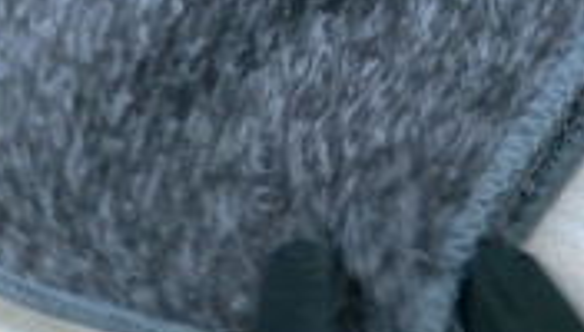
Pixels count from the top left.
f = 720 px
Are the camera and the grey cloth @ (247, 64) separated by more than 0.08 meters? yes
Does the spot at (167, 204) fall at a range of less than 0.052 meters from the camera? no
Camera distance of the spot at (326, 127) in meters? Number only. 0.103
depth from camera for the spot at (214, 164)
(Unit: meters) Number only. 0.106
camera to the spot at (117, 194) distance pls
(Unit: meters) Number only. 0.107
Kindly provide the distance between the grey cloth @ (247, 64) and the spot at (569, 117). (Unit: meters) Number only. 0.054
